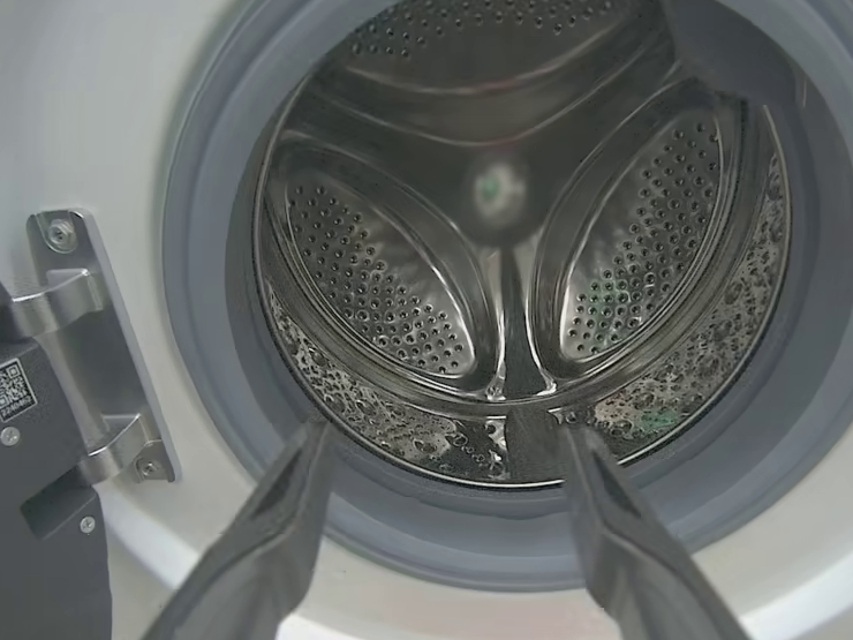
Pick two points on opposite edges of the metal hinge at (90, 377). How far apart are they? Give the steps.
Real span ≈ 12.2 cm
Edges: (37, 214), (122, 472)
Apparent span = √((122 - 37)² + (472 - 214)²) = 272 px
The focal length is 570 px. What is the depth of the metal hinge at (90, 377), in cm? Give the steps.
Depth = focal length · real span / apparent span = 570 · 12.2 / 272 = 25.6 cm
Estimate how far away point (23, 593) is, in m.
0.22
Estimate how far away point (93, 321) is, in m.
0.26
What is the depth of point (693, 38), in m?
0.24
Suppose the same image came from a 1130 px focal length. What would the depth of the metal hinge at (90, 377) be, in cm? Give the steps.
Depth = focal length · real span / apparent span = 1130 · 12.2 / 272 = 50.7 cm
